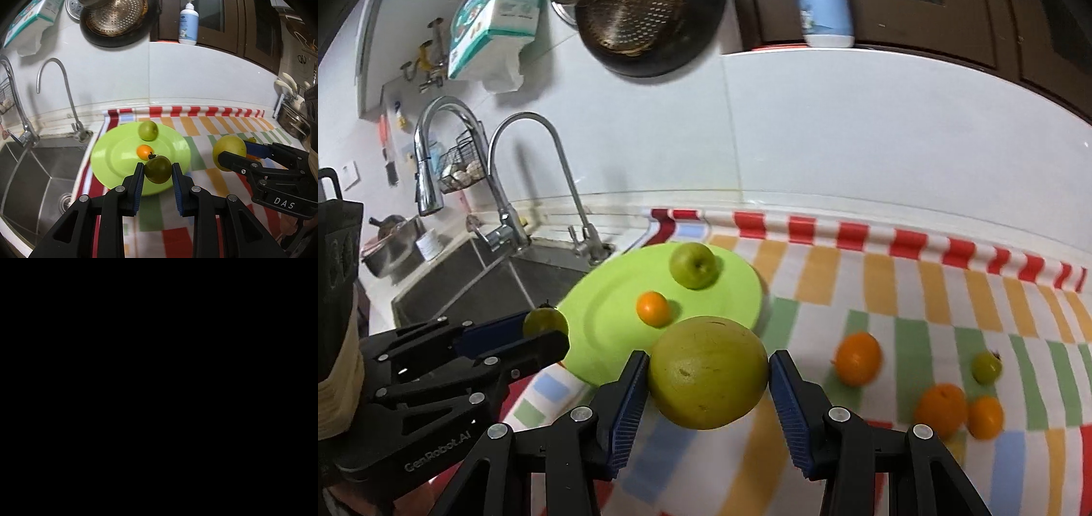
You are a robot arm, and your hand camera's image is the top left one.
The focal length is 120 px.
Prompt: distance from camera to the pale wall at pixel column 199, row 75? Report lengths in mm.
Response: Approximately 368 millimetres.

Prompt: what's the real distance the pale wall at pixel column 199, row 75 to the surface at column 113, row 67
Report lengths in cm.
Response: Roughly 27.6 centimetres in a straight line.

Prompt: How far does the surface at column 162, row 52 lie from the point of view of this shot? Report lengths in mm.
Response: Around 315 millimetres.

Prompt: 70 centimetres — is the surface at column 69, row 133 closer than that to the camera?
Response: yes

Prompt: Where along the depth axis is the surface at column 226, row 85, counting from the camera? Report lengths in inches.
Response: It's 15.6 inches away.

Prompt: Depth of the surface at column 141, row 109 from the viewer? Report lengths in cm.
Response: I'd say 38.6 centimetres.

